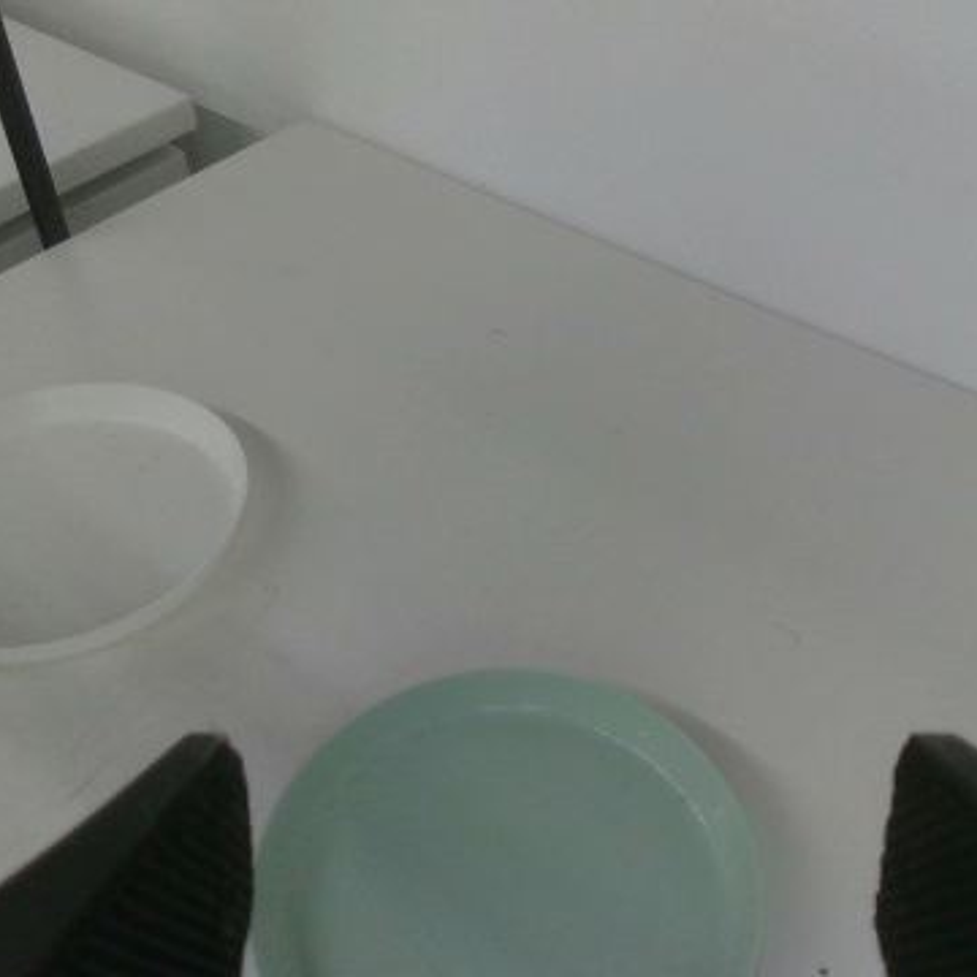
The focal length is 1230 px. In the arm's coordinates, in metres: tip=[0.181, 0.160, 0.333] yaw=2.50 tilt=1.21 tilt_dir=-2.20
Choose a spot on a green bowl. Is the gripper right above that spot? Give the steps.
Green bowl: pixel (508, 831)
Going straight down, the gripper lands: below the picture
Offset right in the picture: about -0.021 m
Offset up in the picture: about 0.207 m
Picture right, in the arm's axes = (cos(yaw), sin(yaw)) = (cos(2.50), sin(2.50)) = (-0.801, 0.598)
Picture up, in the arm's axes = (-sin(yaw), cos(yaw)) = (-0.598, -0.801)
Move = offset right * picture right + offset up * picture up = -0.021 * (-0.801, 0.598) + 0.207 * (-0.598, -0.801) = (-0.107, -0.178) m
Target = tip + move = (0.181, 0.160) + (-0.107, -0.178) = (0.074, -0.018) m
Length of the move = sqrt((-0.107)^2 + (-0.178)^2) = 0.208 m
Lined up (within 0.02 m)? 0.208 >= 0.02, so no
